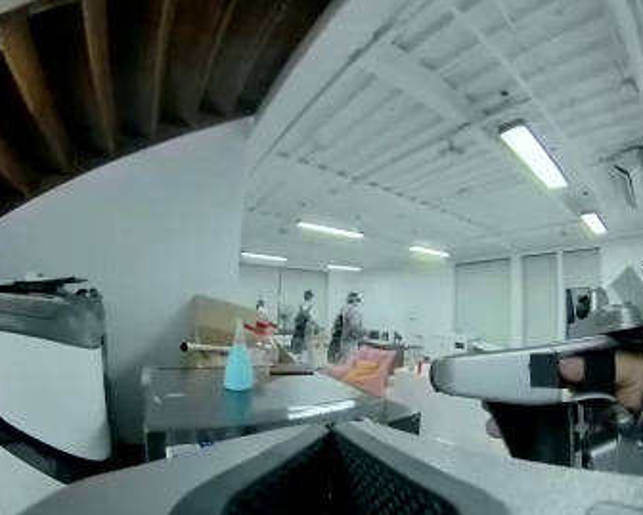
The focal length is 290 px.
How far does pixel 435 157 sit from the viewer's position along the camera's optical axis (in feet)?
9.38

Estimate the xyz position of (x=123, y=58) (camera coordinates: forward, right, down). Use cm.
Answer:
(102.4, -89.9, -91.4)

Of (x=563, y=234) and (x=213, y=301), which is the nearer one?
(x=213, y=301)

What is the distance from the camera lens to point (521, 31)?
1.25m

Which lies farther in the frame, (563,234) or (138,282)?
(563,234)

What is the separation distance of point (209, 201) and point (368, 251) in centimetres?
366.4

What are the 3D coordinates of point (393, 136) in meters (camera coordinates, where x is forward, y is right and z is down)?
(2.604, 0.678, -1.160)

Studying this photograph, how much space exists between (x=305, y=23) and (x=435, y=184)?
2.63 m

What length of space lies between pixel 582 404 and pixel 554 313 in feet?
19.22

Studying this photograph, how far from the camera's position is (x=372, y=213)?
4618mm

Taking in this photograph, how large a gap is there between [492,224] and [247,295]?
4453mm

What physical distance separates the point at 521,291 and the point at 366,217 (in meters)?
3.24

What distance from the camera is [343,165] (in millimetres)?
3247

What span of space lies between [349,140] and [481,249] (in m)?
3.72

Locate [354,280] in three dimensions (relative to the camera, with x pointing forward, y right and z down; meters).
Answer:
(5.326, 0.625, 0.430)

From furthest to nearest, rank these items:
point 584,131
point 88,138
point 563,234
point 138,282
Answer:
1. point 563,234
2. point 584,131
3. point 138,282
4. point 88,138

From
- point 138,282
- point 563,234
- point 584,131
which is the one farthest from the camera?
point 563,234

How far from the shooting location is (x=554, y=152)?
2353mm

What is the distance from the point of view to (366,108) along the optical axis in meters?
2.23

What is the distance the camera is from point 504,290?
487.1cm

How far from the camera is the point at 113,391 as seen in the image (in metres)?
1.52

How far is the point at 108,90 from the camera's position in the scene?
3.681 ft
